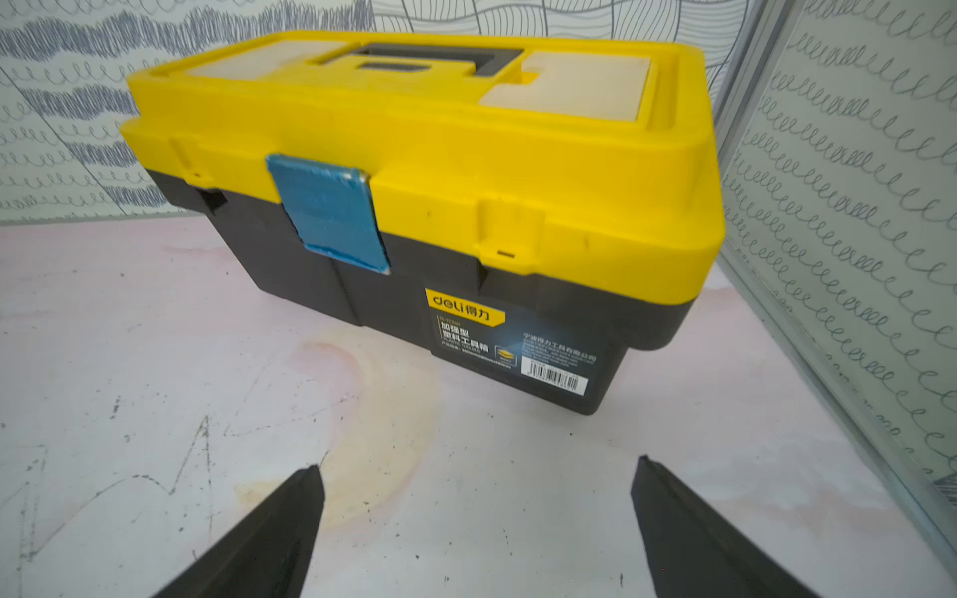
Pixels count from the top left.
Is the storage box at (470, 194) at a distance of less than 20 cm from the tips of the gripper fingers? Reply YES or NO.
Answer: YES
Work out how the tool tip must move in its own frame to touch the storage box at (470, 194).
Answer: 0.3 cm to the left, 5.9 cm up, 8.3 cm forward
